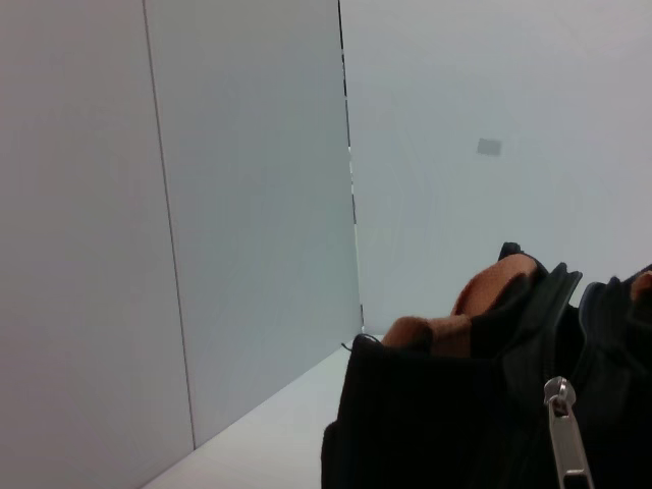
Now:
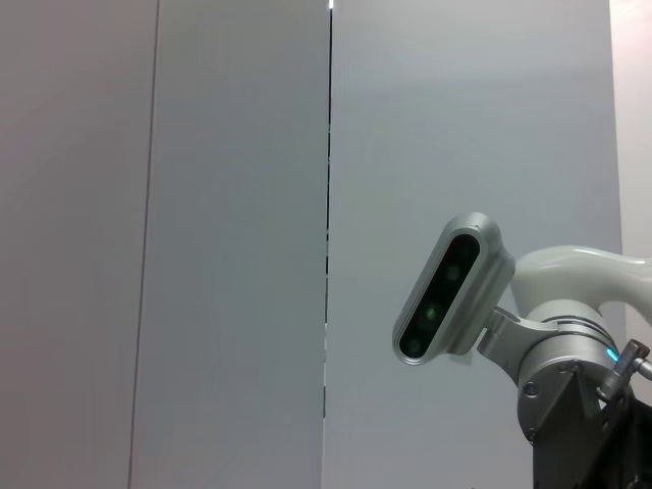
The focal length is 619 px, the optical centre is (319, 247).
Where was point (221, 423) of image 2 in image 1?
[261, 229]
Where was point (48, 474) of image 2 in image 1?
[105, 279]
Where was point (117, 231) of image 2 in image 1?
[125, 36]
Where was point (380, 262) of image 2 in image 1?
[405, 56]
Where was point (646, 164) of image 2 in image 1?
out of view
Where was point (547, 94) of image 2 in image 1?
out of view
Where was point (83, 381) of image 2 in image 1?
[121, 192]
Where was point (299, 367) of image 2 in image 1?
[330, 174]
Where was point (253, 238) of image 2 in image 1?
[268, 40]
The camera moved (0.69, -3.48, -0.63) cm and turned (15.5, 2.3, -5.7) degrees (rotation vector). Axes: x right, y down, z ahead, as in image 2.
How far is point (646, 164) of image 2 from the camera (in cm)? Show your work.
In image 1: out of view, so can't triangulate
Depth ≈ 94.0 cm
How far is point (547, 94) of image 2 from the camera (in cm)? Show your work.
In image 1: out of view, so can't triangulate
Depth ≈ 85.3 cm
